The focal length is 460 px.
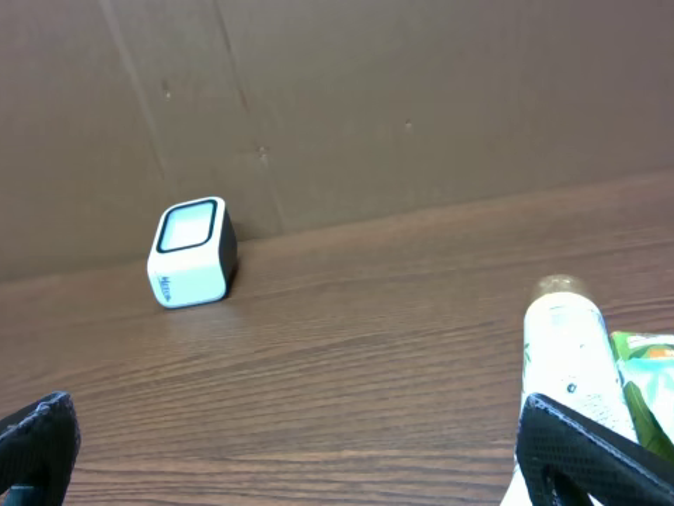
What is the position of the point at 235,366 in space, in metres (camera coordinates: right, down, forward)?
(-0.093, 0.103, 0.407)

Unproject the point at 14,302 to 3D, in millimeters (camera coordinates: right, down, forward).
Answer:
(-492, 76, 649)

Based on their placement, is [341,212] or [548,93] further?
[341,212]

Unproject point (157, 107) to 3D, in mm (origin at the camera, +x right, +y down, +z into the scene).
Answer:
(-238, -193, 584)

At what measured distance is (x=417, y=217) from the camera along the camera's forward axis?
59.9 centimetres

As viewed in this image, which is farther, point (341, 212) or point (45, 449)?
point (341, 212)

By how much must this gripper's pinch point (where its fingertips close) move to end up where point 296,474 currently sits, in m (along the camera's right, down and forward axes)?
(-0.017, 0.110, 0.201)

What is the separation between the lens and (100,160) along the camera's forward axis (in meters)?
0.627

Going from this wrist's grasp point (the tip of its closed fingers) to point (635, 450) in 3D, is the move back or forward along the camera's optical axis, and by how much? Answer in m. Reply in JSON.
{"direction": "back", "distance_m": 0.022}

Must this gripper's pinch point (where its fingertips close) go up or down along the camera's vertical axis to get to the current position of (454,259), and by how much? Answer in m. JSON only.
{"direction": "up", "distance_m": 0.028}

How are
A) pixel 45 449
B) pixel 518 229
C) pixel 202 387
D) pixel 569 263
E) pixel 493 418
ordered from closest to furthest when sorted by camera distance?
pixel 45 449, pixel 493 418, pixel 202 387, pixel 569 263, pixel 518 229

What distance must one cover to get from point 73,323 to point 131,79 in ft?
1.064

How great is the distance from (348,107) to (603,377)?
415mm

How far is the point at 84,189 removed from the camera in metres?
0.650

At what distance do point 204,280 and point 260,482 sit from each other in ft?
0.857

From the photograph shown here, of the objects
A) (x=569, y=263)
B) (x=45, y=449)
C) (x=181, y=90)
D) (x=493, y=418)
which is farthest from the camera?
(x=181, y=90)

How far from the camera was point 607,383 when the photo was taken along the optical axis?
254mm

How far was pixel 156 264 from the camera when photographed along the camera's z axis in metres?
0.504

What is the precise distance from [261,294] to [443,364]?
0.229 m

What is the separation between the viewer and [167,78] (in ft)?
1.854

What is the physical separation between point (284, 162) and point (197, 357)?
29.0 centimetres

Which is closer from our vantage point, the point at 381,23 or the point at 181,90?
the point at 381,23

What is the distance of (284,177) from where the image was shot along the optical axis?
61.6 cm

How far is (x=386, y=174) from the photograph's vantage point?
1.975 feet

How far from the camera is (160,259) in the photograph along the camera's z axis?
507 mm

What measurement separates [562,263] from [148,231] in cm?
55.1

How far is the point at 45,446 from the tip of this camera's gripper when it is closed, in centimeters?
4.7
